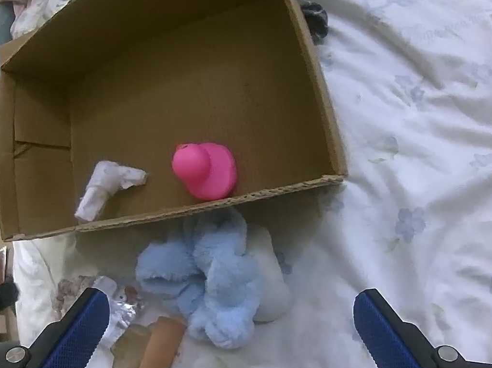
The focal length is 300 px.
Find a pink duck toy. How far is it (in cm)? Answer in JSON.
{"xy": [205, 166], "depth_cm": 21.1}
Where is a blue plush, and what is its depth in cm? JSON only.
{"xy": [213, 292], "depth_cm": 15.7}
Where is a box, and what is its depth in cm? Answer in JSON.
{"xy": [191, 42], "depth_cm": 24.4}
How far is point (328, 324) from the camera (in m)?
0.175
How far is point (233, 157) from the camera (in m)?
0.228
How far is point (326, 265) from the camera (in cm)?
18.8
